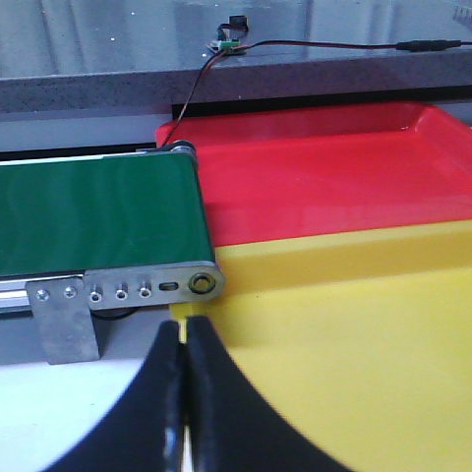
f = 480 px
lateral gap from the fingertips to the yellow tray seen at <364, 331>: Right: 11.6 cm
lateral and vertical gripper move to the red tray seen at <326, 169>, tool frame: Right: 14.9 cm, then down: 5.5 cm
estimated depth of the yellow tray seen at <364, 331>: 31.9 cm
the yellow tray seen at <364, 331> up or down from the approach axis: Down
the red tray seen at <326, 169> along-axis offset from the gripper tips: 40.6 cm
